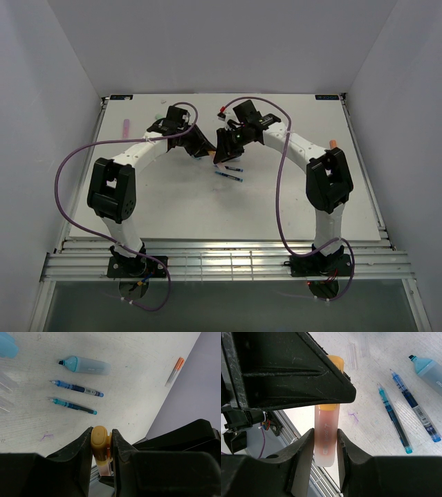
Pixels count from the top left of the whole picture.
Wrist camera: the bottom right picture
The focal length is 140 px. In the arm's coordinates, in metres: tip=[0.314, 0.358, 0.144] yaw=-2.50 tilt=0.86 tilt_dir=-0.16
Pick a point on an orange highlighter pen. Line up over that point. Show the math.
Orange highlighter pen: at (325, 445)
Spot straight below the gripper: (372, 409)
Error right in the image: about 0.011 m (measured parallel to the ground, though from here the point appears left of the landing spot)
Error up in the image: about -0.009 m
Image right, in the arm's axes = (cos(yaw), sin(yaw)) = (cos(-2.50), sin(-2.50)) = (-0.801, -0.598)
Image up, in the arm's axes = (-sin(yaw), cos(yaw)) = (0.598, -0.801)
Move = error right * image right + error up * image up = 0.011 * (-0.801, -0.598) + (-0.009) * (0.598, -0.801) = (-0.014, 0.001) m
Target = tip + move = (0.314, 0.358) + (-0.014, 0.001) = (0.300, 0.359) m
Length of the move = sqrt((-0.014)^2 + 0.001^2) = 0.014 m
Lined up before the move (within 0.02 m)? 0.014 < 0.02, so yes
